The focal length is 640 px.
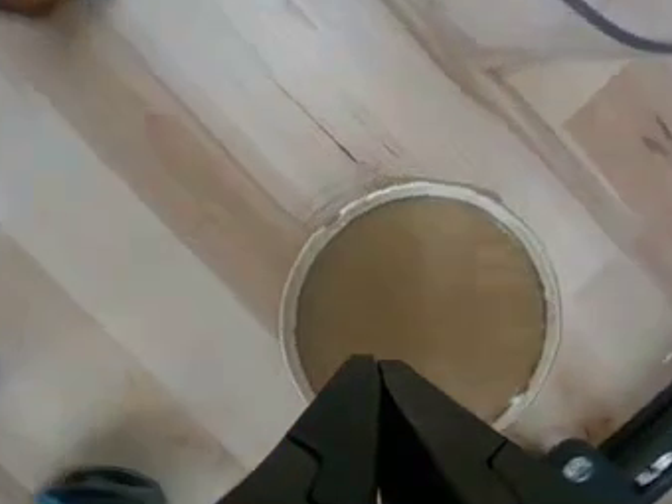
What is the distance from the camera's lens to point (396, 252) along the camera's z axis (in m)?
0.131

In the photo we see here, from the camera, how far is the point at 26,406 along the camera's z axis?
0.776 ft

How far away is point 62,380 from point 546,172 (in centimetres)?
19.9

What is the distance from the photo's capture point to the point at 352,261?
0.131 meters

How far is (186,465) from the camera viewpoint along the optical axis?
9.62 inches

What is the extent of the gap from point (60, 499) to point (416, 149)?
182mm

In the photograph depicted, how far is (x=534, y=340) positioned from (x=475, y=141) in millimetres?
122

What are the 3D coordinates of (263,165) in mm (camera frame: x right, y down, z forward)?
(-27, -31, 233)

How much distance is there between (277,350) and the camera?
0.792ft

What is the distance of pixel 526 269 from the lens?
0.132 meters

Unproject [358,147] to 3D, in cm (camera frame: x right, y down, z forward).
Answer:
(0.8, -3.8, 23.5)

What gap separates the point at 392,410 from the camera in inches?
3.30

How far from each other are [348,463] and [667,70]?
0.232 m

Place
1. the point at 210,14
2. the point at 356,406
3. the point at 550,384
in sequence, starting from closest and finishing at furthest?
the point at 356,406 → the point at 210,14 → the point at 550,384

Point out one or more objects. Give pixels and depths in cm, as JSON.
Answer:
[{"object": "tan-topped round cup", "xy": [421, 303], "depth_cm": 13.2}]

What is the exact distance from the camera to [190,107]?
22.9cm

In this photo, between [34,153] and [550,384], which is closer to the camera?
[34,153]
